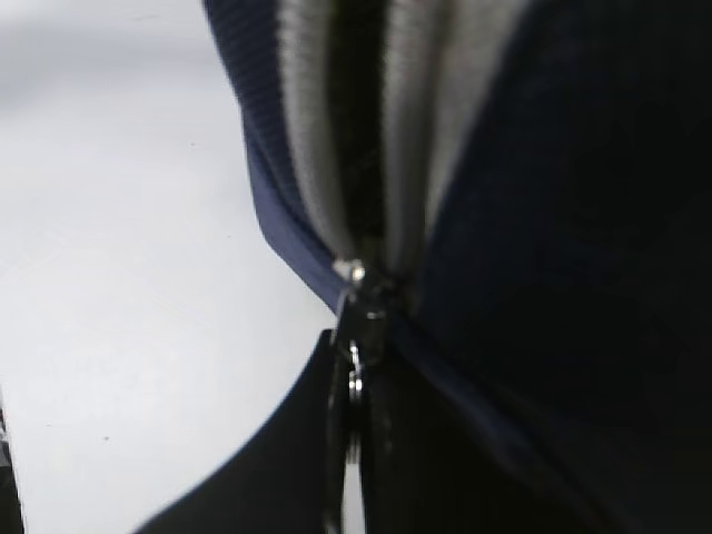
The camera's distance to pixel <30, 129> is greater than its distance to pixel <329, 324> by 1.8 inches.
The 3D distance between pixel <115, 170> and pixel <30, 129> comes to 1.9 inches.
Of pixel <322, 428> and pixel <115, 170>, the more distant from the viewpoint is pixel <115, 170>.
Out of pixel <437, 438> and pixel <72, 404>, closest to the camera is pixel <437, 438>.
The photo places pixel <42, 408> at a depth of 7.0 inches.
